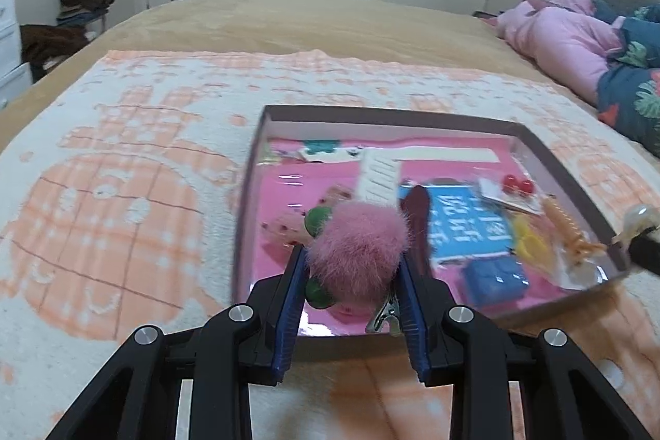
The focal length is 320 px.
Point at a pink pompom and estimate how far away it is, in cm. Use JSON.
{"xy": [354, 257], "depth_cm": 9.3}
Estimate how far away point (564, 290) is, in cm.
19.9
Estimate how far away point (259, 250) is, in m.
0.21
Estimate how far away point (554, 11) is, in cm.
74.8
